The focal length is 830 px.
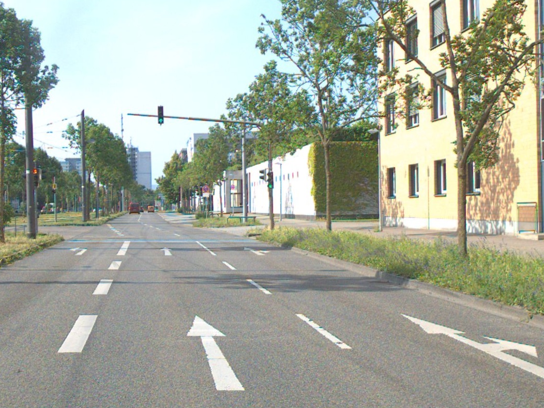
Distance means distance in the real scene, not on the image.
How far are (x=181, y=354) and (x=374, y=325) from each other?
10.3 ft

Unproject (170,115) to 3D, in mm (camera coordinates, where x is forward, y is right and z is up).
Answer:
(40635, -4965, 4133)

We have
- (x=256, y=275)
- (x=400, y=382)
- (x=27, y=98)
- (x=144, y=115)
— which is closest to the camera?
(x=400, y=382)

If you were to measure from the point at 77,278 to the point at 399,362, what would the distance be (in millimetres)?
10282

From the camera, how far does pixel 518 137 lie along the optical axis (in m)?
30.2

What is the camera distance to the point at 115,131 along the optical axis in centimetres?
7352

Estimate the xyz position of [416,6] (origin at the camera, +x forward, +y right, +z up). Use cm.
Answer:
(2018, 343, 448)

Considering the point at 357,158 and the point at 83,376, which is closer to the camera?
the point at 83,376

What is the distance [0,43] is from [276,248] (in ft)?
41.3

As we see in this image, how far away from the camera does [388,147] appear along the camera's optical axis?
151 feet

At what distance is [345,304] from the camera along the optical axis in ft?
42.2

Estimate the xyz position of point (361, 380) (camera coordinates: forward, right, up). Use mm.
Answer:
(7289, 774, -1459)

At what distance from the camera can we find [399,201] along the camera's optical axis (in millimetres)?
44185

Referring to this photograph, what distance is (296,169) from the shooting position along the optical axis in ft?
241

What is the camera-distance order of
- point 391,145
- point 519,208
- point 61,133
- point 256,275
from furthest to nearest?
point 61,133 > point 391,145 > point 519,208 > point 256,275

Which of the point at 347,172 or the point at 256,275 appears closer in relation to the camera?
the point at 256,275

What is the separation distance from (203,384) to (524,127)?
2484 cm

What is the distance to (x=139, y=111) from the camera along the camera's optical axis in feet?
133

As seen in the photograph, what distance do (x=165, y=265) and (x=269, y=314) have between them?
32.0ft

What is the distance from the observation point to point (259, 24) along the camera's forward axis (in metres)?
31.8

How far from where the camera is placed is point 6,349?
28.0 feet

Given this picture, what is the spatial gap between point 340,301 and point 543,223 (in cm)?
1763

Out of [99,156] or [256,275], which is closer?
[256,275]
